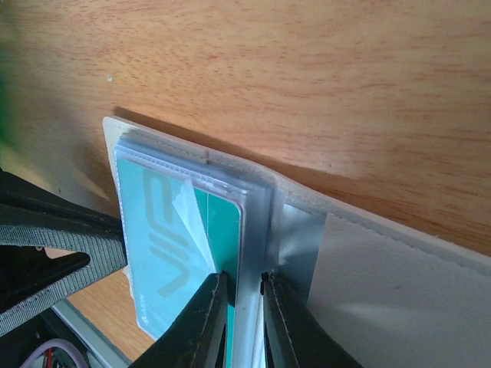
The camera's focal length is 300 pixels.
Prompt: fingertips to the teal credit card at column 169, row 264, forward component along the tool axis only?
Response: 1.5 centimetres

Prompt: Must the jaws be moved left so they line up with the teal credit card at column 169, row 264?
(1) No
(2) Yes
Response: 2

